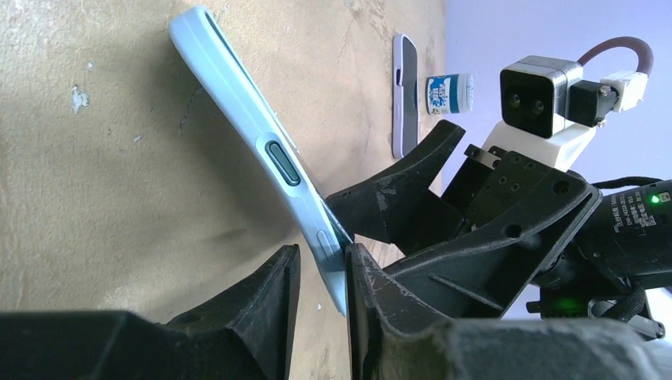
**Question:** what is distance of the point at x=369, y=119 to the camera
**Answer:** ~13.8 inches

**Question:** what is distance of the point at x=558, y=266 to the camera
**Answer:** ~9.7 inches

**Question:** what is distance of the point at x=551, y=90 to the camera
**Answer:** ~7.5 inches

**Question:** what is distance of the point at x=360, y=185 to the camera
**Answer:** ~9.0 inches

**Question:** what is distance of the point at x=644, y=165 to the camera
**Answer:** ~23.7 inches

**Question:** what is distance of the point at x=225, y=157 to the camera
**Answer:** ~6.8 inches

